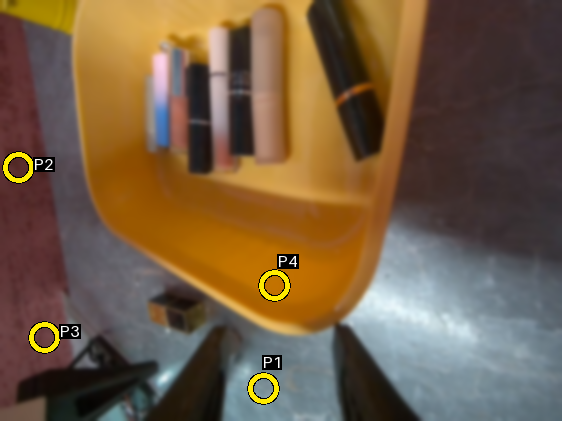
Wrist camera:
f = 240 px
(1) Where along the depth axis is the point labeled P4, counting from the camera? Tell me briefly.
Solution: 138 mm or so.
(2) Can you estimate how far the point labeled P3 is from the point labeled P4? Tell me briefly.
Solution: 761 mm or so.
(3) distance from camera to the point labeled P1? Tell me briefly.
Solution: Somewhere near 226 mm.
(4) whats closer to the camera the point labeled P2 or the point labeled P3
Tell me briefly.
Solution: The point labeled P2 is in front.
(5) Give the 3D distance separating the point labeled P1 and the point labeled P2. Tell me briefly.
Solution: About 651 mm.
